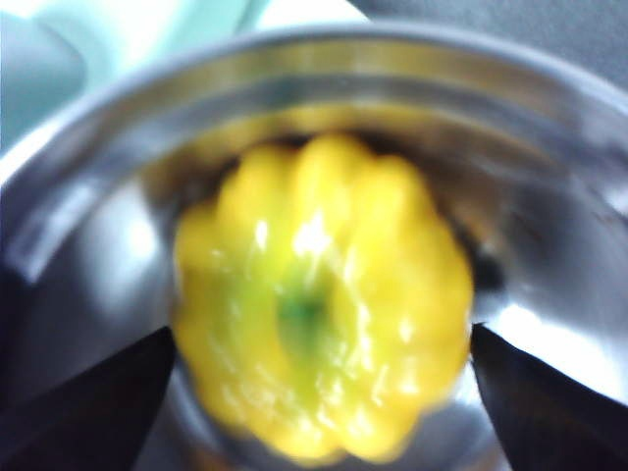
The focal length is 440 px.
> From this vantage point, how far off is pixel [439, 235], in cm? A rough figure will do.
11 cm
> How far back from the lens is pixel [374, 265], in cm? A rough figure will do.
10 cm
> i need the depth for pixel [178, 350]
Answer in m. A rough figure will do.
0.12 m
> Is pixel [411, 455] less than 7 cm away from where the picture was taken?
No
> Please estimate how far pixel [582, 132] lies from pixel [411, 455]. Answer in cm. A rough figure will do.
13 cm
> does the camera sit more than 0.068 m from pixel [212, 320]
Yes
